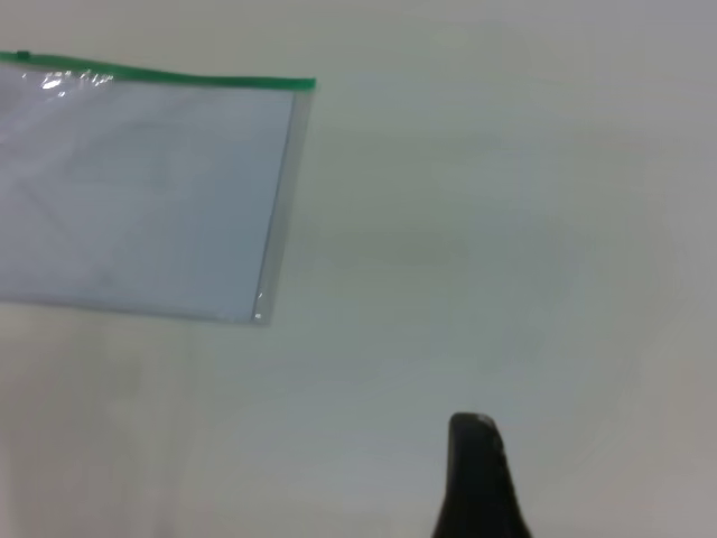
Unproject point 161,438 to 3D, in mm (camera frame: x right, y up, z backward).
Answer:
(-140, -120, -503)

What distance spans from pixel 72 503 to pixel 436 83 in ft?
1.457

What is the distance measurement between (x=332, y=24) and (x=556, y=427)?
1.339 ft

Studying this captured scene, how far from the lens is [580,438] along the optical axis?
0.476 meters

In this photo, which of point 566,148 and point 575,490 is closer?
point 575,490

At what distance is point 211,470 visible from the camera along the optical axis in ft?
1.610

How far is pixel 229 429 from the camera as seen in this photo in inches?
19.69

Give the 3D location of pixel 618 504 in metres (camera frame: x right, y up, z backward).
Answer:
(0.177, -0.153, -0.458)

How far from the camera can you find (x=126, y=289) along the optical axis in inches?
21.66

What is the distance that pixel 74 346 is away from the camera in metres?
0.536

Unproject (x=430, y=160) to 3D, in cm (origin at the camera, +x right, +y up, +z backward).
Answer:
(6.6, 9.6, -57.2)

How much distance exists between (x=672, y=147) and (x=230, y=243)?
0.367 m

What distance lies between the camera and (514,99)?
23.12 inches

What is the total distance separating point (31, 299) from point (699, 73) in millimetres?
584

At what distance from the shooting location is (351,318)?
525mm

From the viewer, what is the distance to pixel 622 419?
47.9 centimetres

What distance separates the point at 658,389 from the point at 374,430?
0.662 feet

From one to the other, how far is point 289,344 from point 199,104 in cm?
24.3

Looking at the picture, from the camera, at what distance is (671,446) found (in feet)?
1.539
